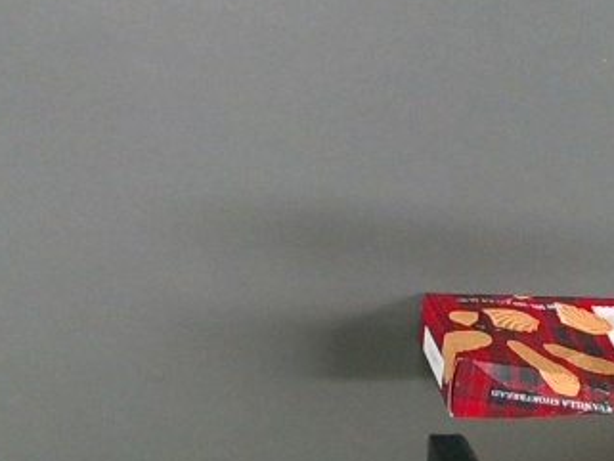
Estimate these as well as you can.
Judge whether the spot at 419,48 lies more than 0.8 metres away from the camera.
No.
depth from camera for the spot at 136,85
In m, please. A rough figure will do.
0.50 metres.
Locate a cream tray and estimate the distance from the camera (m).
Not in frame.
